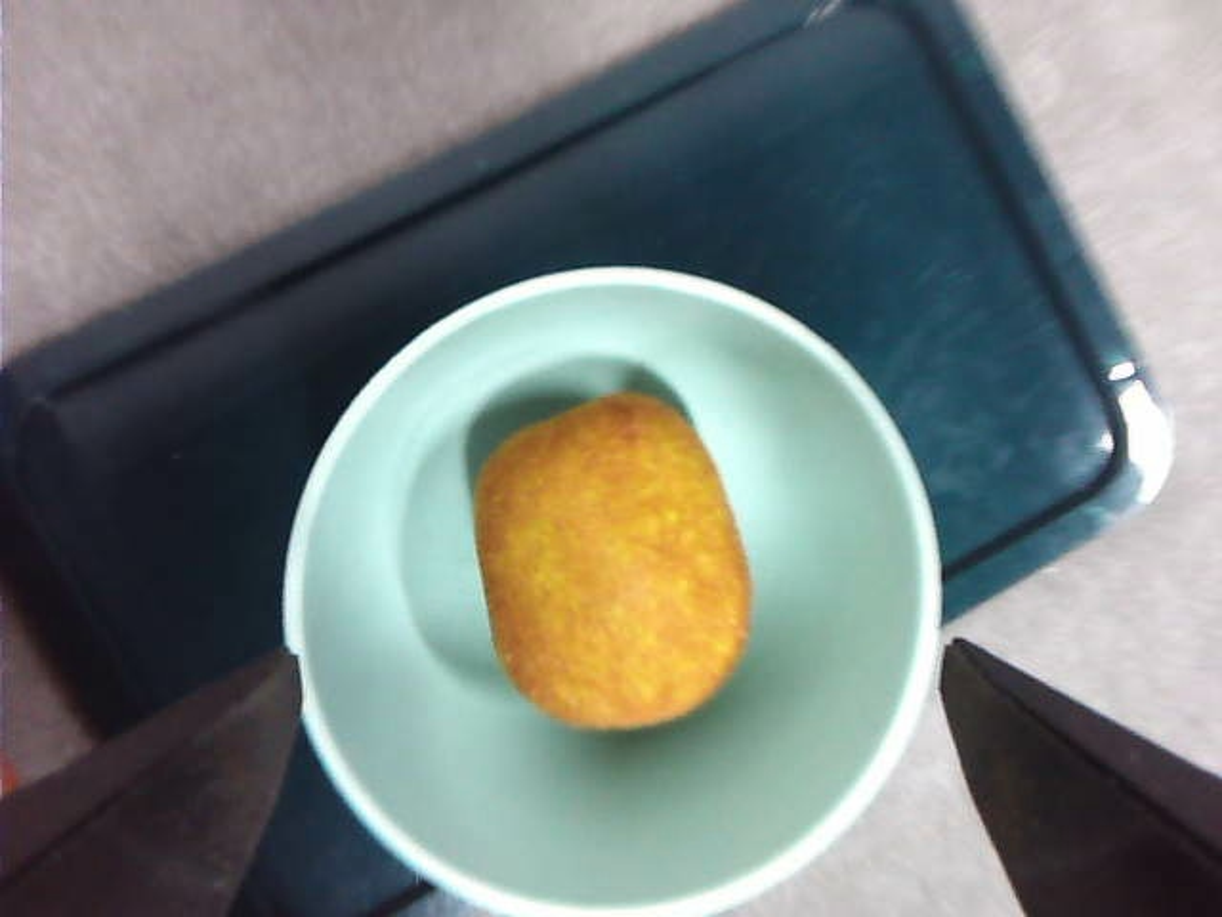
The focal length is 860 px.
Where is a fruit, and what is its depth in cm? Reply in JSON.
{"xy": [613, 562], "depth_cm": 17.8}
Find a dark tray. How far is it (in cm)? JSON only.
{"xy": [829, 161], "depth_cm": 22.9}
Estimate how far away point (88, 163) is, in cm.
21.2
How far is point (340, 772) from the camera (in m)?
0.162
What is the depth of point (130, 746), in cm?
9.3
